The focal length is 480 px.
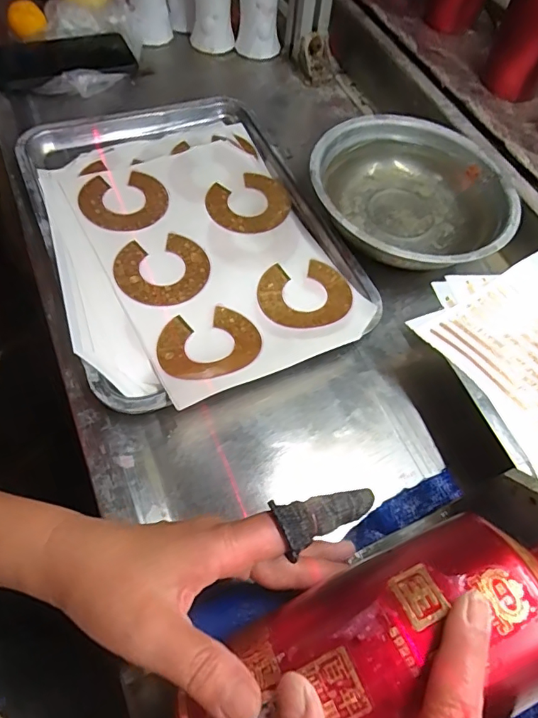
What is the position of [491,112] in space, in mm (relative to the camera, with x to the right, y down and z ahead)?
(264, -292, 573)

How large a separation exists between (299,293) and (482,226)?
205 millimetres

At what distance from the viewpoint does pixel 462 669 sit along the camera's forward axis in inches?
7.25

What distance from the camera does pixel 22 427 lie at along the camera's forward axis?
2.072 ft

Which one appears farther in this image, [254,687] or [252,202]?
[252,202]

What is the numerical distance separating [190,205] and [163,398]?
0.22 metres

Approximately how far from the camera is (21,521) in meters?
0.25

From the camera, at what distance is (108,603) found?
0.21 metres

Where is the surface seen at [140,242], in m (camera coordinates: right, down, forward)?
(-0.122, -0.111, 0.459)

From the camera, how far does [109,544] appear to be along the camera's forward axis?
238 mm

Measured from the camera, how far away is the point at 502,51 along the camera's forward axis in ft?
1.90

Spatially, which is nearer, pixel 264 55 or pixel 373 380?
pixel 373 380

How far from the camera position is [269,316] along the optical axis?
41.9cm

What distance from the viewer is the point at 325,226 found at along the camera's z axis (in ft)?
1.56

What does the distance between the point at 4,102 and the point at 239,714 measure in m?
0.67

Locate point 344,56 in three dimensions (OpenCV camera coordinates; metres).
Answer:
(0.108, -0.435, 0.694)

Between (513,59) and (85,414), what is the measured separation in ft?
2.05

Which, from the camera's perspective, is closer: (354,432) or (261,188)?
(354,432)

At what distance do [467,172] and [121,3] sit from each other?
48.3 centimetres

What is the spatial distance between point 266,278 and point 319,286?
0.05m

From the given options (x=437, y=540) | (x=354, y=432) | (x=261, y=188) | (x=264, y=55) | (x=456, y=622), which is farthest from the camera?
(x=264, y=55)

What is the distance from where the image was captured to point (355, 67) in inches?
26.89

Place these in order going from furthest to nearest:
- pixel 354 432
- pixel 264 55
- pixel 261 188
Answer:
pixel 264 55 > pixel 261 188 > pixel 354 432
